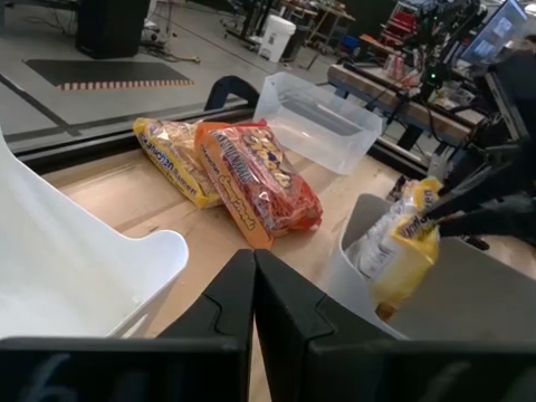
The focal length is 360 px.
Operator: To bring the yellow packet at pixel x=165, y=137 and the gripper together by moving only the gripper, which way should it go in the camera view: right or left?
Robot: Left.
Operator: If this photo were rotated 90 degrees counterclockwise, would the yellow packet at pixel x=165, y=137 end up nearer the bottom or top?
Robot: Bottom.
